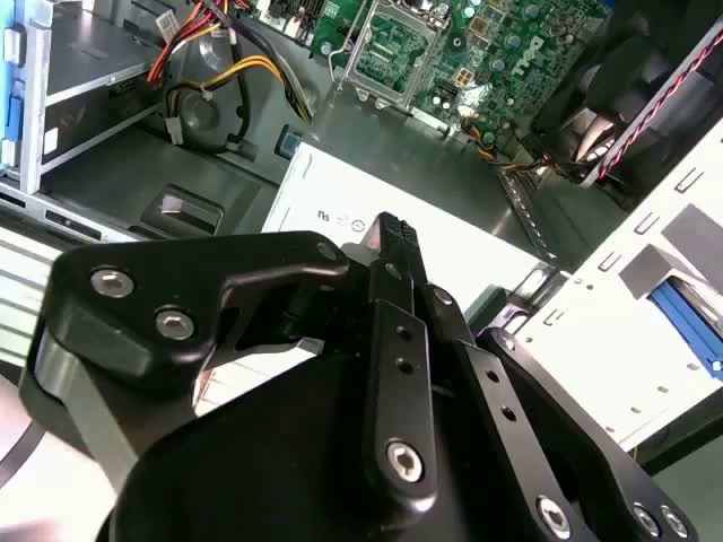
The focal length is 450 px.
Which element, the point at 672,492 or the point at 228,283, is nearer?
the point at 228,283

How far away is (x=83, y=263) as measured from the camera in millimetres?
73

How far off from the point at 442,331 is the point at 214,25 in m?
0.251

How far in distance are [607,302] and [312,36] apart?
35.0 cm

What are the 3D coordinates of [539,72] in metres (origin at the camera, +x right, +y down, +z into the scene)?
(0.121, -0.133, 0.299)

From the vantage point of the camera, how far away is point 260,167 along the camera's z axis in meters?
0.358

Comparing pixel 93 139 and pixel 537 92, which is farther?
pixel 537 92

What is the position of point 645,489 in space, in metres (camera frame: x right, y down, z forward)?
(0.054, 0.042, 0.084)

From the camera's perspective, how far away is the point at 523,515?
0.207 feet

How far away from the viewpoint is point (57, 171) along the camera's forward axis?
0.251m

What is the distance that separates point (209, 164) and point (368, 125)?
0.482 ft

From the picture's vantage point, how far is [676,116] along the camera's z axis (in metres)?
0.176

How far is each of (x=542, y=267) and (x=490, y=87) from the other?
0.491ft

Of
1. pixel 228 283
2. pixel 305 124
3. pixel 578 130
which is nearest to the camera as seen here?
pixel 228 283

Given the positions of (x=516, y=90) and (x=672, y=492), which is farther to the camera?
(x=672, y=492)

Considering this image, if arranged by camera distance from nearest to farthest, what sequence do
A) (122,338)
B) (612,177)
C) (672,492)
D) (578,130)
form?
(122,338) < (612,177) < (578,130) < (672,492)

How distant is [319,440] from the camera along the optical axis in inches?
2.76

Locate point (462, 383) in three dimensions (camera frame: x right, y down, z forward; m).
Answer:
(0.021, 0.024, 0.093)

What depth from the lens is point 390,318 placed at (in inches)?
3.76

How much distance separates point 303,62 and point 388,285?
0.253 m

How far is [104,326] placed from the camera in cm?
6.5

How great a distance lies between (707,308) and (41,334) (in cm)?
40.1

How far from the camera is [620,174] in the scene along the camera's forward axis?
194mm
